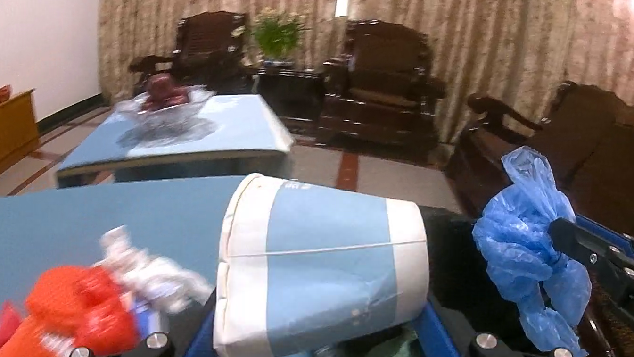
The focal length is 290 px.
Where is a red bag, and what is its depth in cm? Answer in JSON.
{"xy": [110, 323], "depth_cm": 15.8}
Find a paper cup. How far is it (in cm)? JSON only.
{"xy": [320, 274], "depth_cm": 9.4}
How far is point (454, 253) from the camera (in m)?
0.401
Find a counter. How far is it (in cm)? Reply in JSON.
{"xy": [84, 232], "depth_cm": 31.4}
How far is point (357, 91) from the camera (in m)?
1.942
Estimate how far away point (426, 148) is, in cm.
191.3
